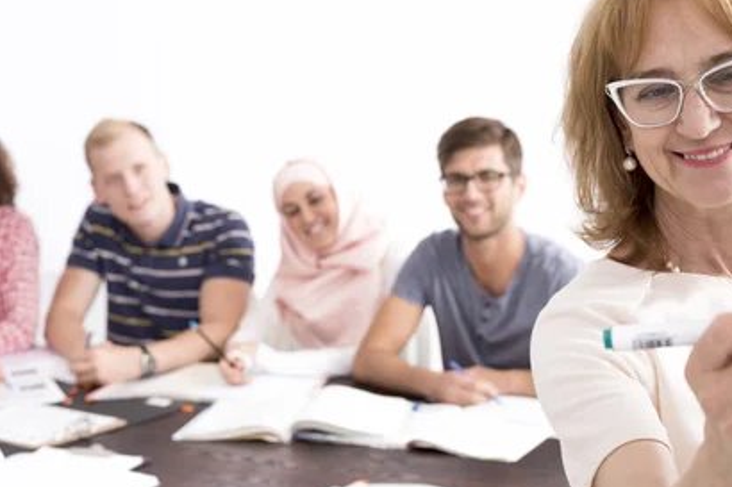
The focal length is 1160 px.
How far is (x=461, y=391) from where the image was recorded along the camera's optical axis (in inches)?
94.3

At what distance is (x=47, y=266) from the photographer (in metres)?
5.49

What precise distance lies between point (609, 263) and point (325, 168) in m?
2.13

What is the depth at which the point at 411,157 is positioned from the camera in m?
4.87

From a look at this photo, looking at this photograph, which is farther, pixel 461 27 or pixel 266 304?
pixel 461 27

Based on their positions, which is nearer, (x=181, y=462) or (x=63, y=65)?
(x=181, y=462)

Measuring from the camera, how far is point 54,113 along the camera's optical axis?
211 inches

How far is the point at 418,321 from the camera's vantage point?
2827 millimetres

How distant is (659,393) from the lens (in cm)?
102

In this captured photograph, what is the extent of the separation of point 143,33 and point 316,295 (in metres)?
2.45

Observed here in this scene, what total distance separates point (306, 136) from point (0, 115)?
57.1 inches

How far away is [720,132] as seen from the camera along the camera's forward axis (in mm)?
974

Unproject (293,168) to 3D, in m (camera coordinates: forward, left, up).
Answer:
(3.17, 0.20, 0.20)

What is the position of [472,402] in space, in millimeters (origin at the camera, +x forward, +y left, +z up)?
(2381, -220, -328)

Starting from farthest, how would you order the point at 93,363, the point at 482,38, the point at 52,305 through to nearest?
the point at 482,38 > the point at 52,305 > the point at 93,363

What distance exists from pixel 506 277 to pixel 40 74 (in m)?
3.23

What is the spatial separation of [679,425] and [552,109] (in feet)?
12.4

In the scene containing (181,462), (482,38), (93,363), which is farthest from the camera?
(482,38)

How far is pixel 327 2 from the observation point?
16.3 ft

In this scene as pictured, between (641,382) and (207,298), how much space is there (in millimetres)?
2102

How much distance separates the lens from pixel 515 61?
467 centimetres

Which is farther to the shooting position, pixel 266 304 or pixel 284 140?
pixel 284 140

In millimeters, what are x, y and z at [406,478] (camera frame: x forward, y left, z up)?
(1971, -69, -404)
